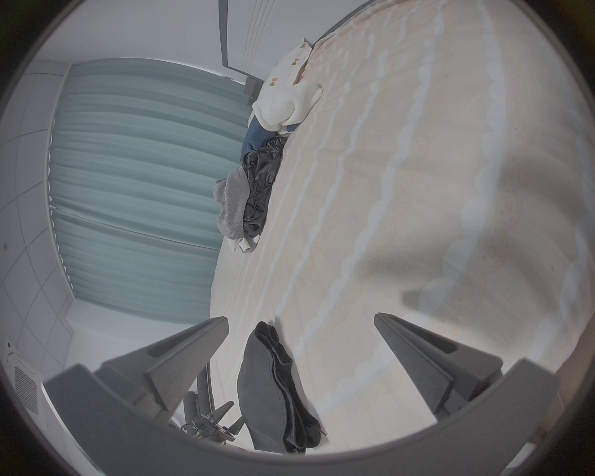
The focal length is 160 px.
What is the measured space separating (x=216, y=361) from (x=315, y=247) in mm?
1003

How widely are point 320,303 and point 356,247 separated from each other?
77 millimetres

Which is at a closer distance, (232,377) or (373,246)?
(373,246)

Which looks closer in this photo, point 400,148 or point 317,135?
point 400,148

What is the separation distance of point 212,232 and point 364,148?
5.935ft

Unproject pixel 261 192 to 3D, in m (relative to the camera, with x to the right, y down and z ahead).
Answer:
(-0.098, -0.125, 0.429)

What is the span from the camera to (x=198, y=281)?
1890 millimetres

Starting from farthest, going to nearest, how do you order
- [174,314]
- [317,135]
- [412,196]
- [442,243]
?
[174,314], [317,135], [412,196], [442,243]

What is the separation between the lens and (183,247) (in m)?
1.597

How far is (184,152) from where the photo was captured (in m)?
1.166

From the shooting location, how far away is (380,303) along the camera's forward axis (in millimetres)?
115

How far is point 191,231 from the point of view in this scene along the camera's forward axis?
61.41 inches

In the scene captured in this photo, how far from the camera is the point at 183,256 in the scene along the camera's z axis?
5.414ft

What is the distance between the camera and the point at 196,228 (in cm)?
156.6

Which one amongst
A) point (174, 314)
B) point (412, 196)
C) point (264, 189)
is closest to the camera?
point (412, 196)

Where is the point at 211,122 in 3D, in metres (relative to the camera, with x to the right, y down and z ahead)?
(-0.764, -1.026, 1.130)

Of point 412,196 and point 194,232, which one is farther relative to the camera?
point 194,232

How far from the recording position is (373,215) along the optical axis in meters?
0.140

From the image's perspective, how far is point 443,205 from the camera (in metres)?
0.086

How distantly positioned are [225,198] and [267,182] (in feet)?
0.387

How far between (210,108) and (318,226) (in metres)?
1.612

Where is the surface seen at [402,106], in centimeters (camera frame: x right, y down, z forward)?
(10.9, -13.6, 11.8)

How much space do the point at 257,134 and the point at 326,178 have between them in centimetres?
28.4
